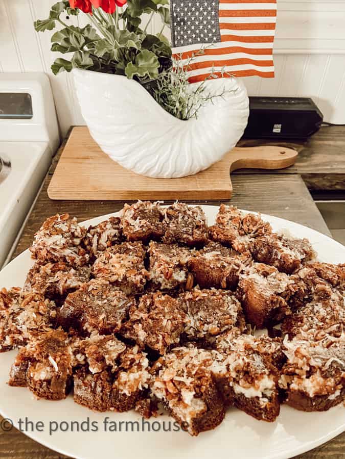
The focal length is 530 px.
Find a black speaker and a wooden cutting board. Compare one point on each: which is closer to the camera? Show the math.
Black speaker: at (282, 118), depth ≈ 99.1 cm
Wooden cutting board: at (130, 185), depth ≈ 87.7 cm
Depths: 87.7 < 99.1
Closer: wooden cutting board
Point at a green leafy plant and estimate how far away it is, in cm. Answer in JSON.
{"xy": [182, 89], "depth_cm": 81.9}
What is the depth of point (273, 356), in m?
0.607
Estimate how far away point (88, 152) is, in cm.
95.3
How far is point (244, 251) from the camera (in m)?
0.711
